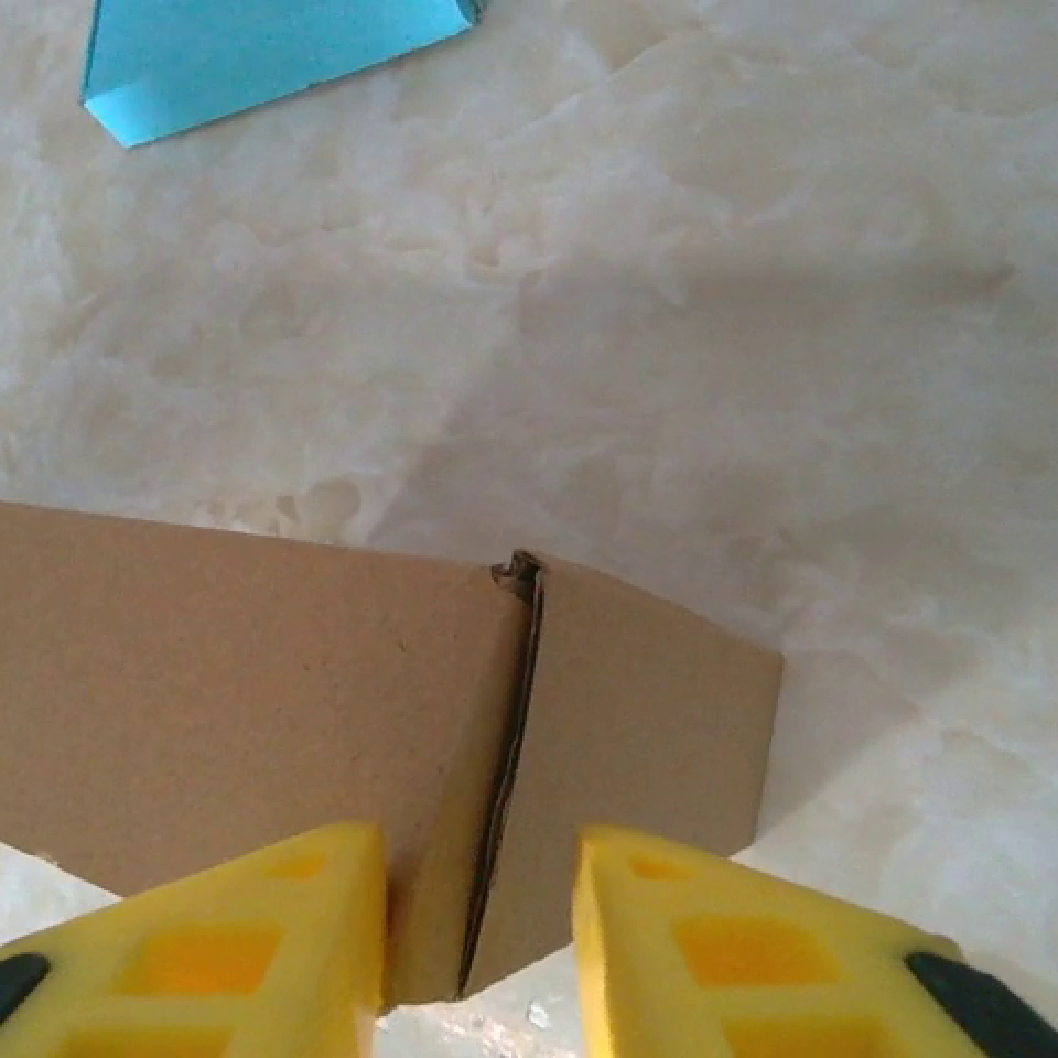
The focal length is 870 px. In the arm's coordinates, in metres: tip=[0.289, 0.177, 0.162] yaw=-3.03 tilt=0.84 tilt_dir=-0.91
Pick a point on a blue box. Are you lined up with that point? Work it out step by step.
Blue box: at (175, 65)
Where the gripper would land if lowered straight down: (541, 852)
Gap right in the picture ≈ -0.212 m
Gap up in the picture ≈ 0.293 m
Picture right, in the arm's axes = (cos(yaw), sin(yaw)) = (cos(-3.03), sin(-3.03)) = (-0.994, -0.111)
Picture up, in the arm's axes = (-sin(yaw), cos(yaw)) = (0.111, -0.994)
Move = gap right × picture right + gap up × picture up = -0.212 × (-0.994, -0.111) + 0.293 × (0.111, -0.994) = (0.243, -0.268) m
Goal = tip + move = (0.289, 0.177) + (0.243, -0.268) = (0.532, -0.091) m
Distance to move = √(0.243² + (-0.268)²) = 0.362 m
Lined up (within 0.02 m)? 0.362 ≥ 0.02, so no
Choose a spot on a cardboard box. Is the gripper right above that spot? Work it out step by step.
Cardboard box: at (135, 699)
Where the gripper would land if lowered straight down: (541, 852)
Gap right in the picture ≈ -0.060 m
Gap up in the picture ≈ 0.020 m
Picture right, in the arm's axes = (cos(yaw), sin(yaw)) = (cos(-3.03), sin(-3.03)) = (-0.994, -0.111)
Picture up, in the arm's axes = (-sin(yaw), cos(yaw)) = (0.111, -0.994)
Move = gap right × picture right + gap up × picture up = -0.060 × (-0.994, -0.111) + 0.020 × (0.111, -0.994) = (0.062, -0.013) m
Goal = tip + move = (0.289, 0.177) + (0.062, -0.013) = (0.351, 0.164) m
Distance to move = √(0.062² + (-0.013)²) = 0.063 m
Lined up (within 0.02 m)? 0.063 ≥ 0.02, so no
